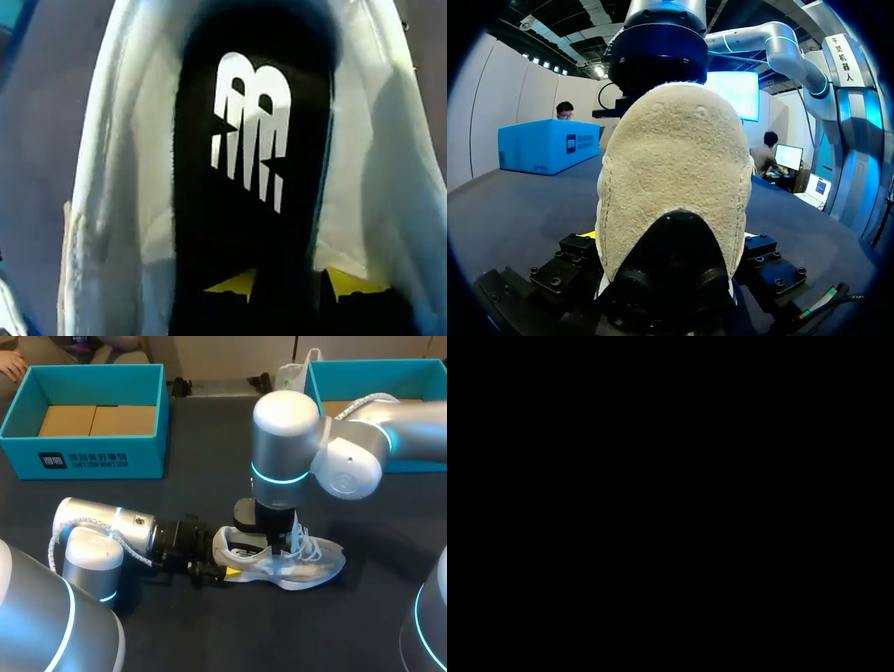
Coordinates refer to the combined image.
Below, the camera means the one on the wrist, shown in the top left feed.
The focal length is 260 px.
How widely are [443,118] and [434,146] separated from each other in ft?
0.061

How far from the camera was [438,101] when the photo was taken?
106 millimetres

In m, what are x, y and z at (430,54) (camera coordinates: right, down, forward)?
(0.119, -0.073, 0.106)

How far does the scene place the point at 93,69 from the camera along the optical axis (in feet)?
0.572

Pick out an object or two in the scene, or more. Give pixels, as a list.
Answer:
- shoe [404,202]
- black insole [251,131]

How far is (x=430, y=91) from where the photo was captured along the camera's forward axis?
4.21 inches

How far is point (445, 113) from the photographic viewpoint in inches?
4.10

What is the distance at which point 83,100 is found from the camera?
0.176m

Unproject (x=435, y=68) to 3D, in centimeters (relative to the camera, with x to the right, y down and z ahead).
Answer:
(12.1, -6.3, 10.5)

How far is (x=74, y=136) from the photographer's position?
0.178m

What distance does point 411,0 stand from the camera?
0.354ft

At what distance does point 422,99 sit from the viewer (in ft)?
0.358
